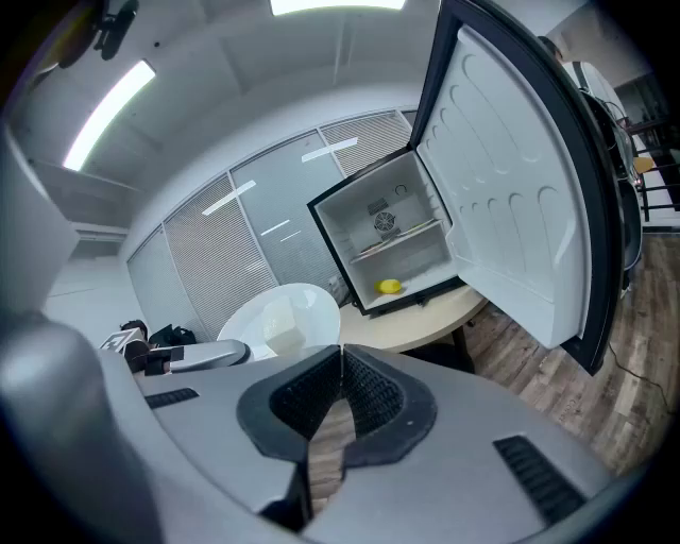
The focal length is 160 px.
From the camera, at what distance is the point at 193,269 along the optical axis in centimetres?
147.8

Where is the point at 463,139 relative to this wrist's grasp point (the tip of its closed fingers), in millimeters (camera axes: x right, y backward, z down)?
(209, -75, -267)

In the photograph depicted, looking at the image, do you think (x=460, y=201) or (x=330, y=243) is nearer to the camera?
(x=460, y=201)

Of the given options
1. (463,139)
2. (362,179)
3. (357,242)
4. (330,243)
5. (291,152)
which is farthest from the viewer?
(291,152)

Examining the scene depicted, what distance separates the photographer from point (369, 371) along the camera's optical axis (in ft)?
0.25

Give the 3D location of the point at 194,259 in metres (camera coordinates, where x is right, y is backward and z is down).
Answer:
(-1.683, -1.474, -0.110)

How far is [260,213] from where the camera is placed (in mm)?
1471

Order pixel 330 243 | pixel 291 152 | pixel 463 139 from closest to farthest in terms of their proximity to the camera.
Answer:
1. pixel 463 139
2. pixel 330 243
3. pixel 291 152

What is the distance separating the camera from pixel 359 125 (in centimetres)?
146.6

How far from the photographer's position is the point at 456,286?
1.535 ft

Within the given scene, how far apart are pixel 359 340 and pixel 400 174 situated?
0.62 metres

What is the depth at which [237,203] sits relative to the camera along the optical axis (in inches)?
57.35

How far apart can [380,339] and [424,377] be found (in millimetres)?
409

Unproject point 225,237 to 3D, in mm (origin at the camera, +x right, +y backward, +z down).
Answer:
(-1225, -1477, -339)

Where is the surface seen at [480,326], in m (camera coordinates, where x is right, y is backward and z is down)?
(1.043, -0.939, 0.429)

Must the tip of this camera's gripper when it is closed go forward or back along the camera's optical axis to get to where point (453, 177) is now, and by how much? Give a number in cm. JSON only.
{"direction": "forward", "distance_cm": 17.5}

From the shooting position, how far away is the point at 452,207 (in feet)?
1.12

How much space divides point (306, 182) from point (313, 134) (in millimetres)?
613

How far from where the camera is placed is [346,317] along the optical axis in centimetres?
70.2

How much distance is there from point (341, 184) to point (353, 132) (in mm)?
1608

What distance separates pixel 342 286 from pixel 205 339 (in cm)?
194.5

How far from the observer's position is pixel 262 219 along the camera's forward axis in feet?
4.84

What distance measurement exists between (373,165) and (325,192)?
17.6 cm

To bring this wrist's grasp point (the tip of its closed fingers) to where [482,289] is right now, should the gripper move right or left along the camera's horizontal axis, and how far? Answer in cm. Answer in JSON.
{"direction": "right", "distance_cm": 30.9}

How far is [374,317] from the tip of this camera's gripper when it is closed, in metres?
0.51

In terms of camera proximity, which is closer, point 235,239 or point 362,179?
point 362,179
